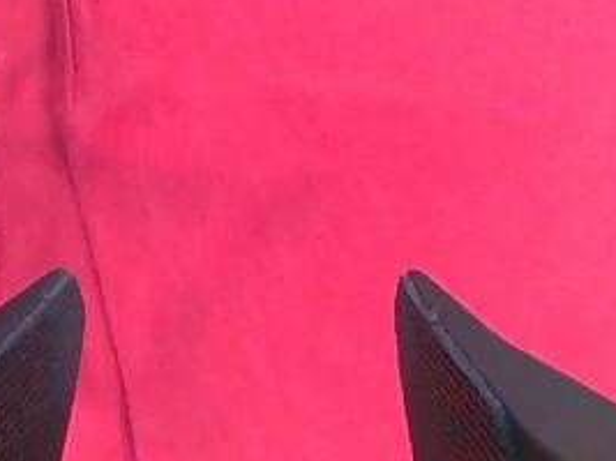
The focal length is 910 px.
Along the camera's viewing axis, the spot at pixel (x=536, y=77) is 10.1 inches out.
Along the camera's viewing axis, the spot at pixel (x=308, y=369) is 10.2 inches out.
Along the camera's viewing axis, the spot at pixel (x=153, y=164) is 9.4 inches out.
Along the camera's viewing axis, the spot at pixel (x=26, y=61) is 9.0 inches out.
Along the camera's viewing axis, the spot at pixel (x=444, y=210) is 10.2 inches out.
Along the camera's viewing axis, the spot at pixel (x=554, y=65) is 10.1 inches out.
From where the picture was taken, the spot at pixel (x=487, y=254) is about 10.3 inches away.
